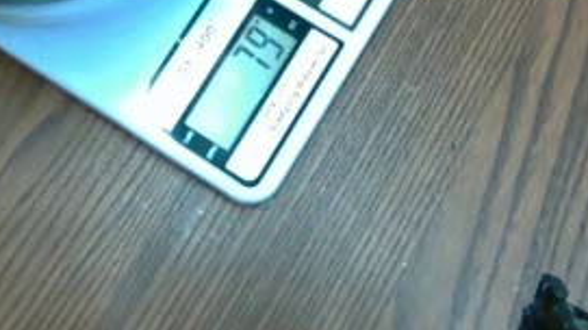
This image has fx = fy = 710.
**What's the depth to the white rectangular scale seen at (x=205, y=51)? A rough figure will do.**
That's 0.28 m.

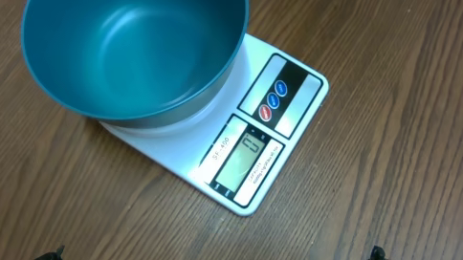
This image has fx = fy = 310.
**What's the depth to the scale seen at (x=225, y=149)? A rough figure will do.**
That's 0.28 m.

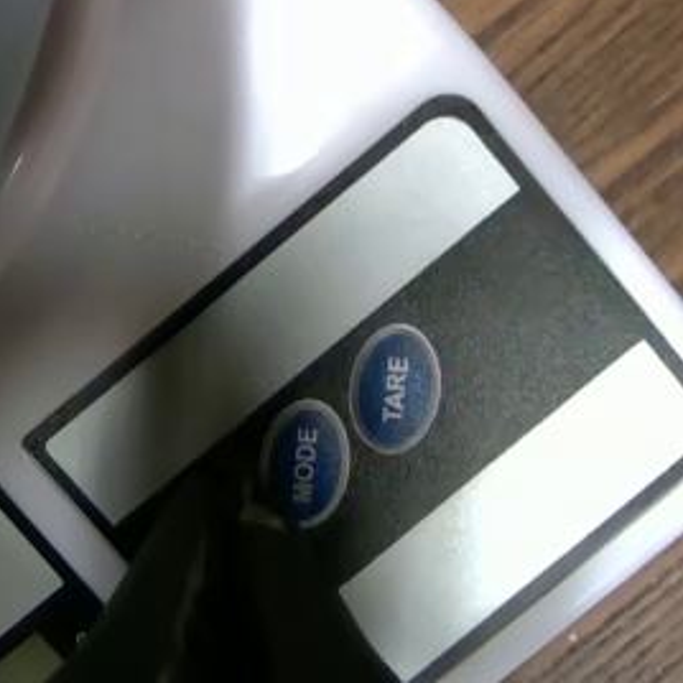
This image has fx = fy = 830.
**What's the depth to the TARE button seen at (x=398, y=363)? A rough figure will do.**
That's 0.10 m.

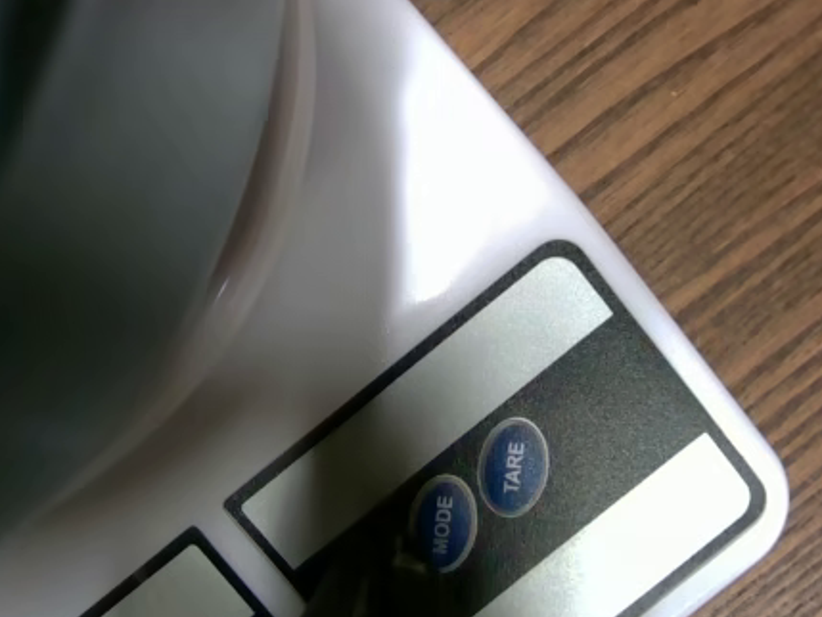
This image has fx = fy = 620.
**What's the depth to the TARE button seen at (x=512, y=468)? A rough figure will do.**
That's 0.10 m.

